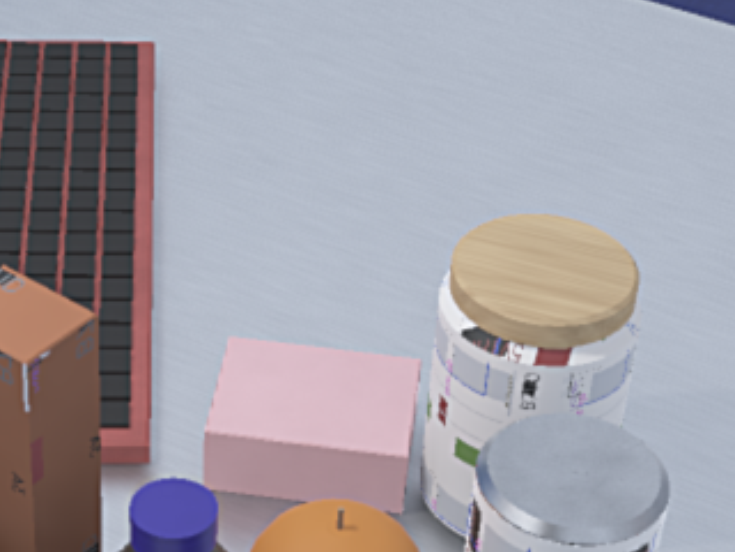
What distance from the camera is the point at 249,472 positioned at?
937 mm

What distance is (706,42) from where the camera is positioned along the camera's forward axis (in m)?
1.298

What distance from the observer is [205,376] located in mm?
1011

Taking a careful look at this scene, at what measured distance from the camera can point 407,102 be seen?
122.3 centimetres

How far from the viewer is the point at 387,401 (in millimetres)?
950

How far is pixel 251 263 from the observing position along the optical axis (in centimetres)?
108.7

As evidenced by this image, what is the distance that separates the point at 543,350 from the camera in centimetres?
85.9
